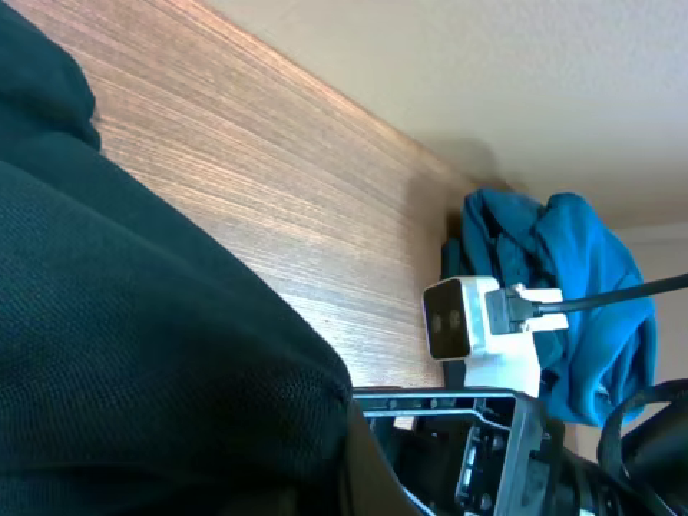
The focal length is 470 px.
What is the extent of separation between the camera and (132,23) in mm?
332

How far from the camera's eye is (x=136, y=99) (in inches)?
12.74

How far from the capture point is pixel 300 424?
0.088 metres

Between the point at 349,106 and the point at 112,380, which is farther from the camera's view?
the point at 349,106

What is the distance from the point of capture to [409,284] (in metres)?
0.537

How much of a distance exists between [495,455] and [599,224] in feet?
1.497

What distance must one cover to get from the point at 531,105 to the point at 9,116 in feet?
1.589

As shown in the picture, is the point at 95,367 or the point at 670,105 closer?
the point at 95,367

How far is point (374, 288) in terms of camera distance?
1.599 ft

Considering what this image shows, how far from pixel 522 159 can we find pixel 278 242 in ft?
1.311

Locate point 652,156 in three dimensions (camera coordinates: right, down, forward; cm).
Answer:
(39.9, -13.1, 61.5)

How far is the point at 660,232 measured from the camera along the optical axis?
83.4 cm

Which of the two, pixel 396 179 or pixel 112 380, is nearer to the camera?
pixel 112 380

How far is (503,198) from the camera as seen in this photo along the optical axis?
0.565 m

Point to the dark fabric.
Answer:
(50, 330)

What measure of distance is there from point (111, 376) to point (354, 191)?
1.325 feet

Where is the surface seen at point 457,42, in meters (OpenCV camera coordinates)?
(0.104, -0.197, 0.428)

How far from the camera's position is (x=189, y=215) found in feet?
1.111
